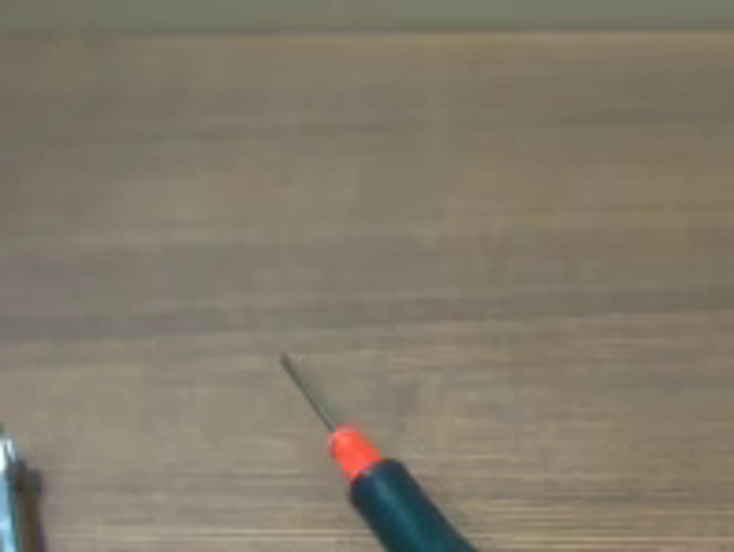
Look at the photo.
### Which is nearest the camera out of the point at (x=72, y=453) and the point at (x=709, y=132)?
point at (x=72, y=453)

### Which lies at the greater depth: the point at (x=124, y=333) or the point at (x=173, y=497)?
point at (x=124, y=333)

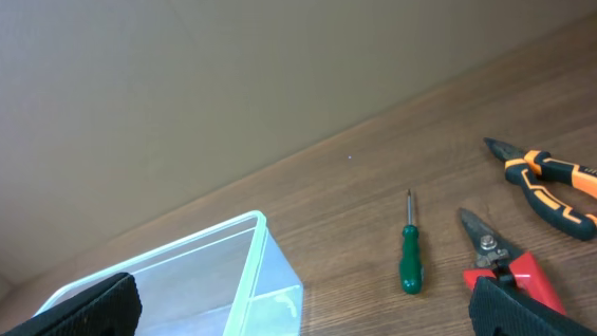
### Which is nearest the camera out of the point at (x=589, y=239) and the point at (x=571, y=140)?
point at (x=589, y=239)

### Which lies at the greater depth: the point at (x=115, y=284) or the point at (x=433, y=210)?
point at (x=433, y=210)

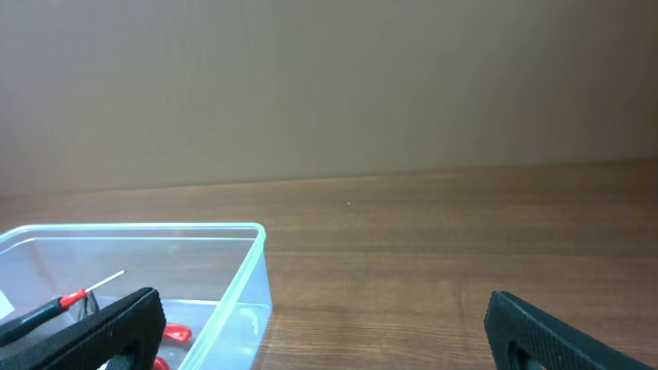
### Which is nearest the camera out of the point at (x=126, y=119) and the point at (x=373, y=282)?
point at (x=373, y=282)

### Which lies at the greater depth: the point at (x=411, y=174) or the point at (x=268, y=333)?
point at (x=411, y=174)

